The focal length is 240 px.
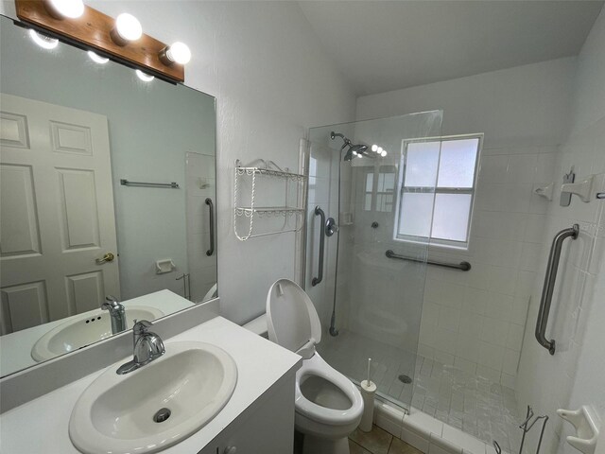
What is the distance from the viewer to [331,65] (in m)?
1.96

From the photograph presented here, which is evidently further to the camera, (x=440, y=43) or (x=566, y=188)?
(x=440, y=43)

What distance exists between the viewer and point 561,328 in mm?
1175

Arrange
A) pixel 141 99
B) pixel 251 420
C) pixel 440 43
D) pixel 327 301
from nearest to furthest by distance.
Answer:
1. pixel 251 420
2. pixel 141 99
3. pixel 440 43
4. pixel 327 301

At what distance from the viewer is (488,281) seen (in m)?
1.99

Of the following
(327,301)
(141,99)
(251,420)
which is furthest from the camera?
(327,301)

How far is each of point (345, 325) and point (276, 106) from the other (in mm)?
1943

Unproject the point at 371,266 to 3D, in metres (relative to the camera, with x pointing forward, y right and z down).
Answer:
(2.06, 0.61, 0.34)

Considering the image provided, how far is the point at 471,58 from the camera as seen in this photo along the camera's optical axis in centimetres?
175

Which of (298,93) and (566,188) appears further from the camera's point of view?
(298,93)

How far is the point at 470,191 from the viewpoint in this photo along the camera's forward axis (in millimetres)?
2053

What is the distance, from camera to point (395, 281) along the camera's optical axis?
1.95 metres

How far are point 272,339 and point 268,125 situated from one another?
122cm

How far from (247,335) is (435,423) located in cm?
133

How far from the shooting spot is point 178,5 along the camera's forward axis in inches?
37.7

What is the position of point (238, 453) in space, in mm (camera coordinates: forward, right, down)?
(704, -189, 672)

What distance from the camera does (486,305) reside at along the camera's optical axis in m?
2.01

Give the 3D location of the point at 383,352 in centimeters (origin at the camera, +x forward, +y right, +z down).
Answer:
(199, 68, 105)

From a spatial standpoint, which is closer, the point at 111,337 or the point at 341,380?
the point at 111,337

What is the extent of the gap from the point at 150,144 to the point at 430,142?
171 centimetres

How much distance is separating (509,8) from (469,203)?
1292 millimetres

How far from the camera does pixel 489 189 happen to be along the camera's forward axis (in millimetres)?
1940

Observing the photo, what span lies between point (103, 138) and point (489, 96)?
2.56 m
